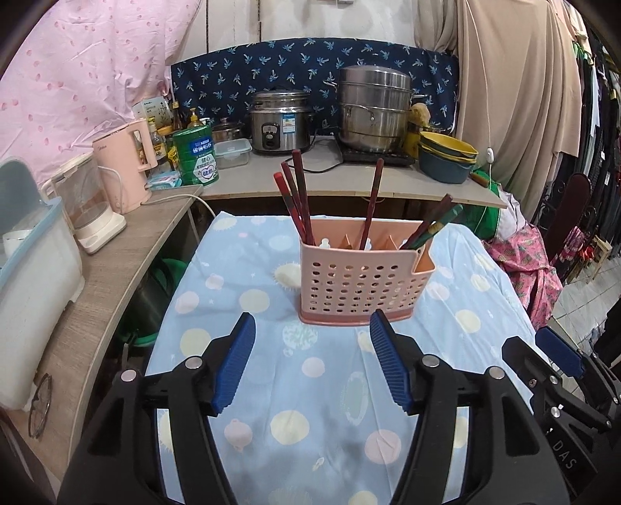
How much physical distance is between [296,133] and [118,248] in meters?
0.719

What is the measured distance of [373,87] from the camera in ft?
2.053

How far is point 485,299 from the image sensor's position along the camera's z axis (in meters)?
0.374

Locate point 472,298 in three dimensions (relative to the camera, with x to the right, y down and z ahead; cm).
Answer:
(31.0, 9.0, 37.7)

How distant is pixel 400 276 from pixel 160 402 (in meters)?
0.283

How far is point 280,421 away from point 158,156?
3.117 feet

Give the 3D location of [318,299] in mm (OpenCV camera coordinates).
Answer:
(9, 63, 316)

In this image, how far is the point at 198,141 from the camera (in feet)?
1.932

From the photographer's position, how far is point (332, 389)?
269mm

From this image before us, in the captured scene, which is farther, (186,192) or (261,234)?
(186,192)

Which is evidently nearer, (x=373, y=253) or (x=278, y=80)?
(x=373, y=253)

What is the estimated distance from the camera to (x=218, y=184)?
69.3cm

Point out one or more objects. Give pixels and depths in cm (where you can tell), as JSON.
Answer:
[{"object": "rice cooker", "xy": [280, 122], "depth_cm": 77.8}, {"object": "blue dotted tablecloth", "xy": [311, 389], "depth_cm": 26.9}, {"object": "white bin", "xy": [31, 280]}, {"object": "green tin", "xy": [196, 155], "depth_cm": 60.8}, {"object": "pink kettle", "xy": [126, 166], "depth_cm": 47.2}, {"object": "pink perforated utensil holder", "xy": [359, 284], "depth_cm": 29.5}]

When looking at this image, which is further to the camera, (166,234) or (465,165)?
(465,165)

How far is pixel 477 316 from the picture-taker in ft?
1.129

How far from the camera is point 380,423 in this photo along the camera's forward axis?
231mm

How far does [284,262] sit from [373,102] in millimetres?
613

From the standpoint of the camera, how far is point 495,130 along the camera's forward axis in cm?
83.0
